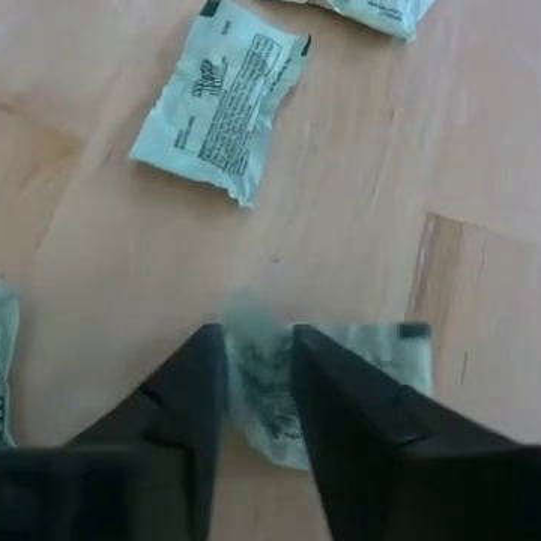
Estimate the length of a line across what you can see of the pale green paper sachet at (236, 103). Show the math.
True size ≈ 2.8 cm
Edges: (171, 76), (272, 119)
Apparent size = √((272 − 171)² + (119 − 76)²) = 110 px
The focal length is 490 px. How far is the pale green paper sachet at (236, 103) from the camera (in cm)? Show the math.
Distance = focal length × true size ÷ apparent size = 490 × 2.8 ÷ 110 = 12.5 cm
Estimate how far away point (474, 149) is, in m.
0.133
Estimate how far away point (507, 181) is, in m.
0.132
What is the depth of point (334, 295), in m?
0.117
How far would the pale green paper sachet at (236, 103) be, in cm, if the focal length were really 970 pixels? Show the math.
Distance = focal length × true size ÷ apparent size = 970 × 2.8 ÷ 110 = 24.7 cm
